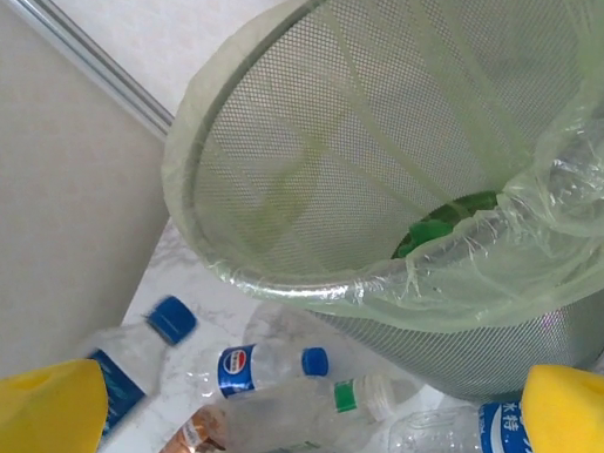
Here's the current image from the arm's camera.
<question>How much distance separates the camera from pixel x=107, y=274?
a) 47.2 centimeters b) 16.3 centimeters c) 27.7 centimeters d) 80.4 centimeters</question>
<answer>d</answer>
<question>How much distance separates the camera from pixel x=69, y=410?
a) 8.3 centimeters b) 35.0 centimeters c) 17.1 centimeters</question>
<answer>a</answer>
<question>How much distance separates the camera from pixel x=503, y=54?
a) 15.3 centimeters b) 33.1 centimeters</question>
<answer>b</answer>
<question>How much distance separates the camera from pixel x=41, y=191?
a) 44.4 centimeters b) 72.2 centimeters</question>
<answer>b</answer>
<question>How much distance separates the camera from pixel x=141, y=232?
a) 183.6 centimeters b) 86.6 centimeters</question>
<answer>b</answer>
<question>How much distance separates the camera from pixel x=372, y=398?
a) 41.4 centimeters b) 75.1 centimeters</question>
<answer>a</answer>
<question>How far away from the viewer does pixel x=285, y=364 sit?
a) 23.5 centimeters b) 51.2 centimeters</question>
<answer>b</answer>
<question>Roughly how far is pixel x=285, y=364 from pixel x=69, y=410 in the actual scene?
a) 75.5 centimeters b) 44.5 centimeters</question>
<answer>b</answer>
